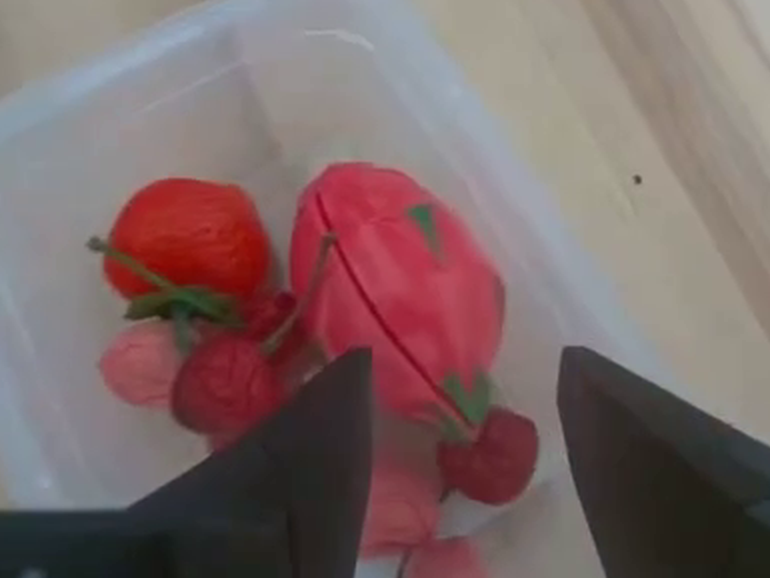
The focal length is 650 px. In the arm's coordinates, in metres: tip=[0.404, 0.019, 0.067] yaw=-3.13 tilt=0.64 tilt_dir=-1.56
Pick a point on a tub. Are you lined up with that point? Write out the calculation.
Tub: pixel (1, 191)
Going straight down, the gripper lands at: (462, 385)
Gap right in the image ≈ -0.106 m
Gap up in the image ≈ 0.042 m
Image right, in the arm's axes = (cos(yaw), sin(yaw)) = (cos(-3.13), sin(-3.13)) = (-1.000, -0.012)
Image up, in the arm's axes = (-sin(yaw), cos(yaw)) = (0.012, -1.000)
Move = gap right · image right + gap up · image up = -0.106 · (-1.000, -0.012) + 0.042 · (0.012, -1.000) = (0.107, -0.041) m
New position = tip + move = (0.404, 0.019) + (0.107, -0.041) = (0.511, -0.022) m
Length of the move = √(0.107² + (-0.041)²) = 0.115 m
Lined up (within 0.02 m)? 0.115 ≥ 0.02, so no
